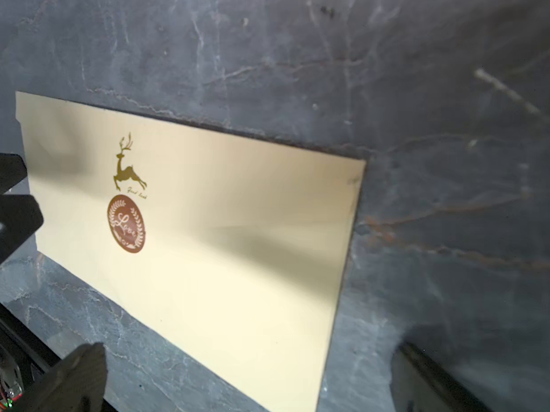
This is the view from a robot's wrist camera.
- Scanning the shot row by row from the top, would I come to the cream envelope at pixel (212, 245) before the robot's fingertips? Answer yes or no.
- Yes.
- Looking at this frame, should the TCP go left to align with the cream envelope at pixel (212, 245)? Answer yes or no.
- Yes
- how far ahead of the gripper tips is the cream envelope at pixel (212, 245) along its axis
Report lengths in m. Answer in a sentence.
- The approach-axis offset between the TCP and the cream envelope at pixel (212, 245) is 0.044 meters.
